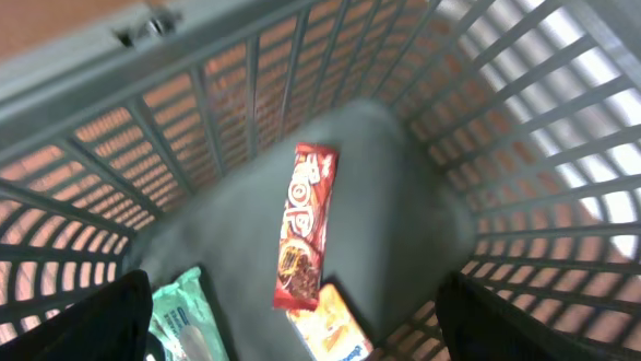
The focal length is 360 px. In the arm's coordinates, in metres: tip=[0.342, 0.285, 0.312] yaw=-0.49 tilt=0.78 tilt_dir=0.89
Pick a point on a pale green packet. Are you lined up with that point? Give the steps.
Pale green packet: pixel (184, 324)
Going straight down, the gripper lands at: (241, 280)
Error right in the image ≈ -0.050 m
Error up in the image ≈ -0.038 m
Image right, in the arm's axes = (cos(yaw), sin(yaw)) = (cos(-0.49), sin(-0.49)) = (0.882, -0.471)
Image up, in the arm's axes = (-sin(yaw), cos(yaw)) = (0.471, 0.882)
Move = error right × image right + error up × image up = -0.050 × (0.882, -0.471) + (-0.038) × (0.471, 0.882) = (-0.062, -0.010) m
Target = tip + move = (0.342, 0.285) + (-0.062, -0.010) = (0.280, 0.275) m
Distance to move = √((-0.062)² + (-0.010)²) = 0.063 m
Lined up (within 0.02 m)? 0.063 ≥ 0.02, so no
